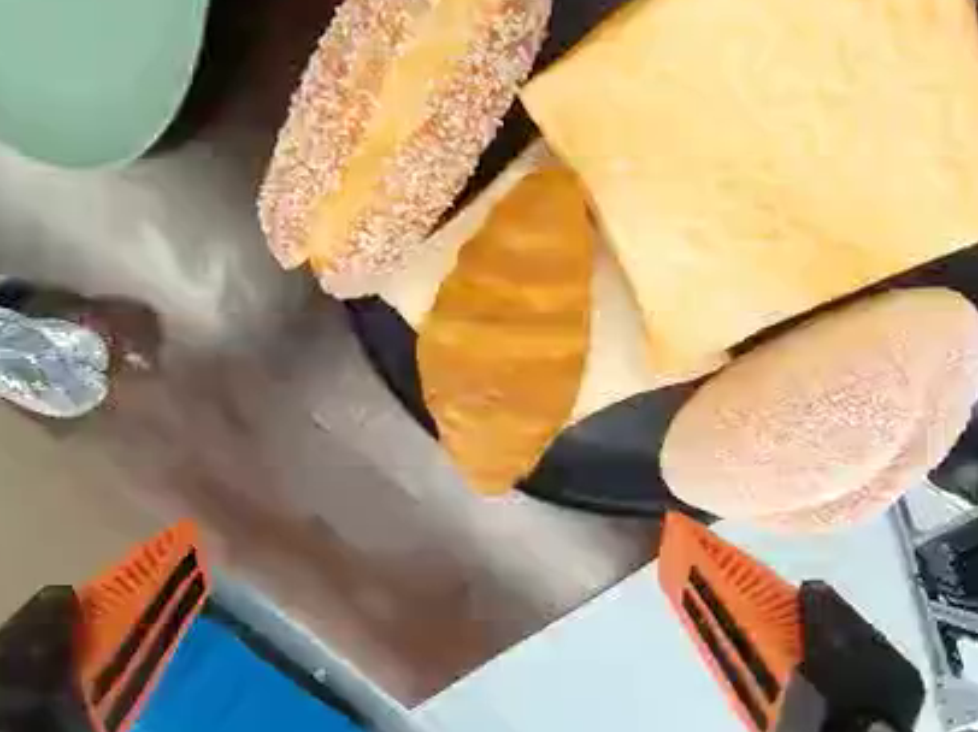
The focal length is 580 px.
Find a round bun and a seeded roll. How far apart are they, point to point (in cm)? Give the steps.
Round bun: at (827, 412), depth ≈ 17.3 cm
Seeded roll: at (405, 102), depth ≈ 17.3 cm
Gap across the image ≈ 15.8 cm
Depth gap = 17.3 − 17.3 = 0.0 cm
Straight-line distance = √(gap across the image² + depth gap²) = √(15.8² + 0.0²) = 15.8 cm
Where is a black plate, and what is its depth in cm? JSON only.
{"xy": [603, 482], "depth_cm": 27.8}
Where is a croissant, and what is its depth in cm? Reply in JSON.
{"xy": [511, 333], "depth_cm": 20.1}
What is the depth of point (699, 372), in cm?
21.9
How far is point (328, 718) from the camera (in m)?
2.087
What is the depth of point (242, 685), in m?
1.941
